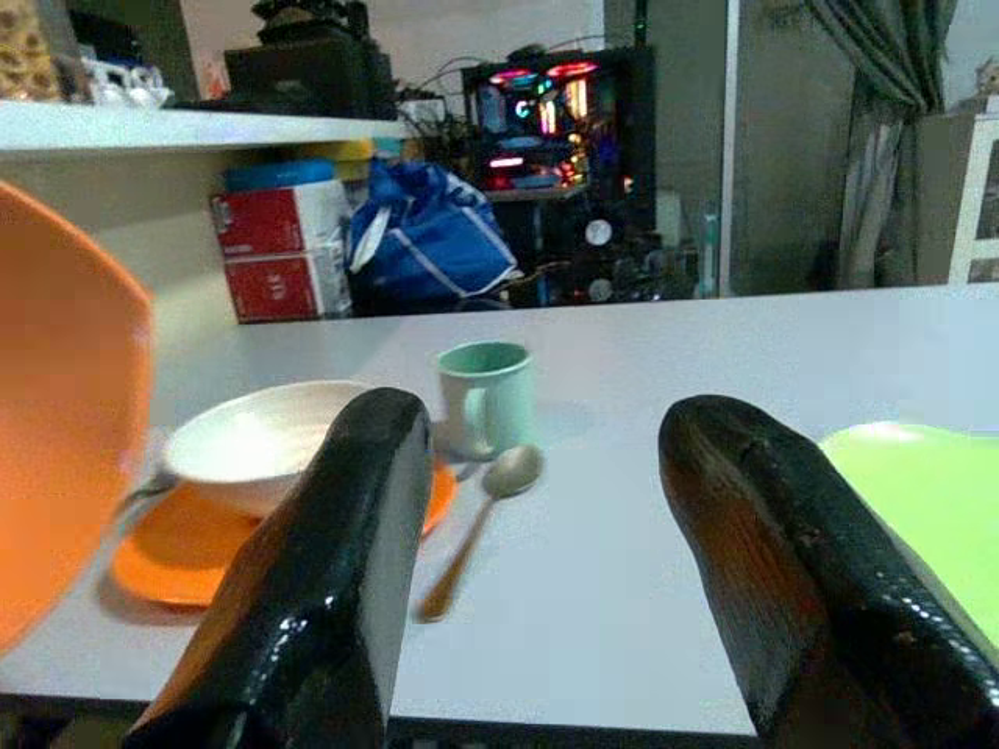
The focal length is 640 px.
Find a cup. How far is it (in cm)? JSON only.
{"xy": [487, 378], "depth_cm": 48.8}
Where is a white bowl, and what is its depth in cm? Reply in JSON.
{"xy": [247, 448], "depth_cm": 49.1}
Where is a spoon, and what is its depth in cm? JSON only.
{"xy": [515, 472], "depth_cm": 48.6}
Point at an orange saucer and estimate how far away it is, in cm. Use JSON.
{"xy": [175, 565], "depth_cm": 41.4}
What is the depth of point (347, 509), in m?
0.07
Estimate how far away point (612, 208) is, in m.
1.20
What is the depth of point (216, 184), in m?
1.00
